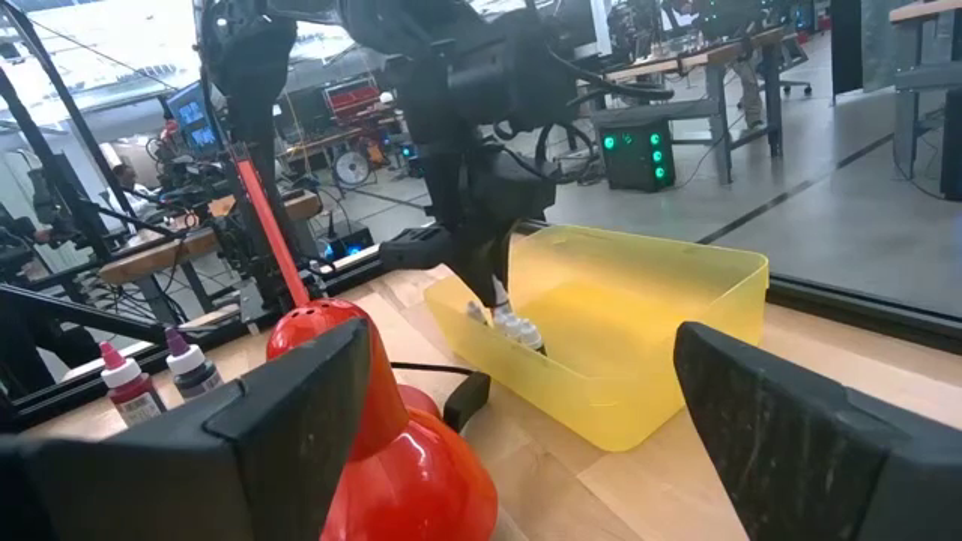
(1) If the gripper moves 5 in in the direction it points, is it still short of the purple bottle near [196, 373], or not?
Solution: Yep
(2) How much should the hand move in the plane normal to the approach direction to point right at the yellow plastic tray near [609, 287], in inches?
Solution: right by 4.8 and down by 5.4
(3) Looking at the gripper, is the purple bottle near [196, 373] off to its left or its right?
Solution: left
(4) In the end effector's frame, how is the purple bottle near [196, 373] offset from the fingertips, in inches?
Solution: left by 10.3, down by 7.0 and forward by 10.8
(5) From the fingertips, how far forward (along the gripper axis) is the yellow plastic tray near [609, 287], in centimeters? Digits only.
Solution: 37.4
